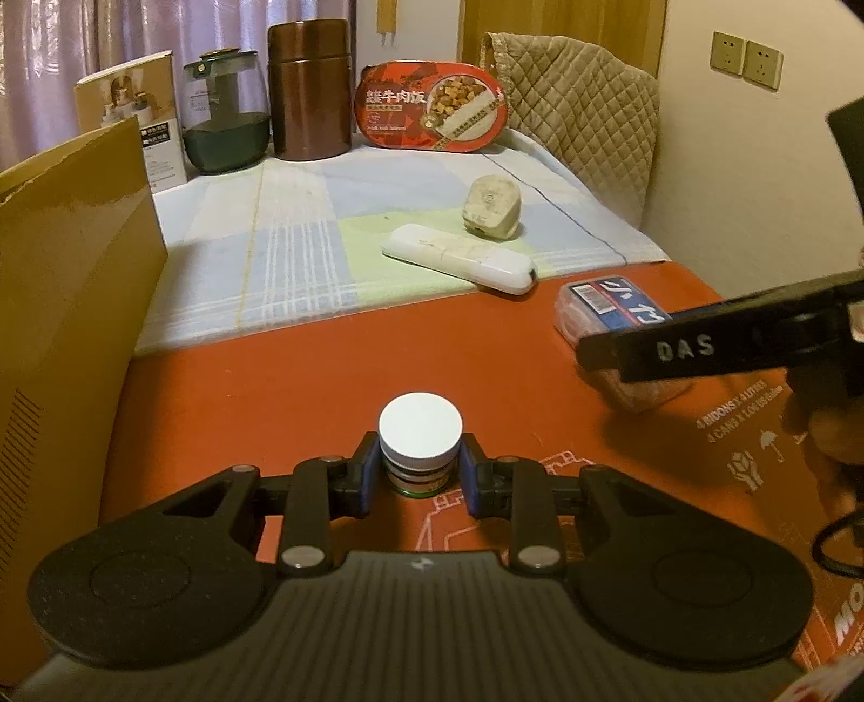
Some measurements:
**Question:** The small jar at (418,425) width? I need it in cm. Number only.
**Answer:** 2.7

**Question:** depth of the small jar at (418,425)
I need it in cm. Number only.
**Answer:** 13.9

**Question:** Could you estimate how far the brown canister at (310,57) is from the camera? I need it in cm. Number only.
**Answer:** 38.9

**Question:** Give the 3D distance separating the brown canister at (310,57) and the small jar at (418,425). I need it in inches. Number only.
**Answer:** 18.6

